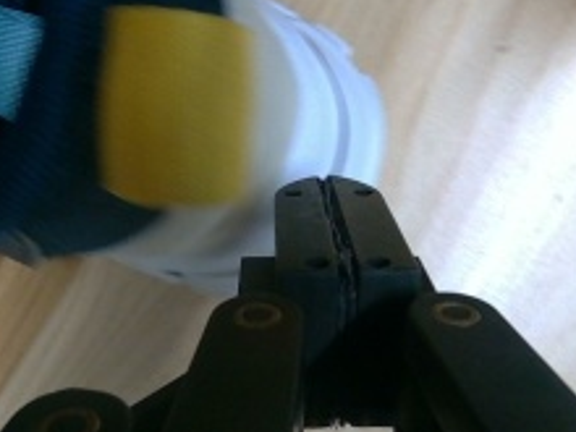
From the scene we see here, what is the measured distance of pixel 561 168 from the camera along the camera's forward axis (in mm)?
177

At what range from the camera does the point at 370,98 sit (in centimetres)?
17.6

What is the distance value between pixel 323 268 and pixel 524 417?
37 mm

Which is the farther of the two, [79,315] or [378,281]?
[79,315]

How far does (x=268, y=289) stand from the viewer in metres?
0.093

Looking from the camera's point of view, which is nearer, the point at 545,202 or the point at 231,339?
the point at 231,339

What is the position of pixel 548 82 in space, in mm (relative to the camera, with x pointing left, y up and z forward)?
(-80, 41, 176)

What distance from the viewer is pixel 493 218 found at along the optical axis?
17.9cm

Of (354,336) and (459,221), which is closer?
(354,336)

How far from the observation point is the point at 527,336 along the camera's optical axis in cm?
18.0

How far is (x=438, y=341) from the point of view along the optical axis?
0.239 feet

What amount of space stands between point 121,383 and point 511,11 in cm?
17.2

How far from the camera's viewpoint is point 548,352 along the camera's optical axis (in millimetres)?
180

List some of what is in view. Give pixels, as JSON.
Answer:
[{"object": "navy shoe", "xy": [56, 98]}]

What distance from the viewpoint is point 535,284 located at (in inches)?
7.07

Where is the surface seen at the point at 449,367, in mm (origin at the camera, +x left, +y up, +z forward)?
(-19, -18, 68)
